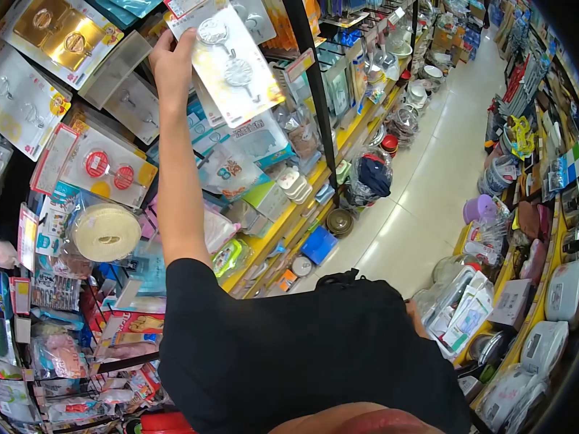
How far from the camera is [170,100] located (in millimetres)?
233

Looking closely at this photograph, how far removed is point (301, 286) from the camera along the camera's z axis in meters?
1.468

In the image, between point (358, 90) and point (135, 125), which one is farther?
point (358, 90)

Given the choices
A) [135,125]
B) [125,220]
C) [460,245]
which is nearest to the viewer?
[125,220]

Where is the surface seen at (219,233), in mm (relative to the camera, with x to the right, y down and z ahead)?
(-216, 50, 661)

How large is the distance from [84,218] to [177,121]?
0.231m

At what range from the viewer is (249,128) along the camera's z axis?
57.0cm

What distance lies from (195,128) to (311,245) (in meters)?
1.047

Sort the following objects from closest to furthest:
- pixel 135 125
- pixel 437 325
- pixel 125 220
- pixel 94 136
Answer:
pixel 94 136 < pixel 125 220 < pixel 135 125 < pixel 437 325

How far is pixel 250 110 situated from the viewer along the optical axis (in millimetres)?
296

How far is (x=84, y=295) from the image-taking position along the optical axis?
1.335ft

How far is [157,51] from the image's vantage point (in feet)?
0.619

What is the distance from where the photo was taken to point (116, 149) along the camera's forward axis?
289 millimetres

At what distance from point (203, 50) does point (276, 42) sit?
1.137 ft

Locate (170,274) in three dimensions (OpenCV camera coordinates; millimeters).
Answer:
(-181, 89, 299)

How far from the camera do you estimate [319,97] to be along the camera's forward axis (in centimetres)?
58.9

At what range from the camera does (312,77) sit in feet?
1.709

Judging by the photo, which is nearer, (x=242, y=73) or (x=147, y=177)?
(x=242, y=73)

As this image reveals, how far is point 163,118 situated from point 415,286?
5.373ft

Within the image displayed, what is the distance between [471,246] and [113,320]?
178.4 centimetres

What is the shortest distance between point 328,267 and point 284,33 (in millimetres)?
1474

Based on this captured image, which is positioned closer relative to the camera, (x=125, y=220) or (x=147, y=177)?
(x=125, y=220)

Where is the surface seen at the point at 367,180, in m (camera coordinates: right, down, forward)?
(0.421, -0.195, 1.131)
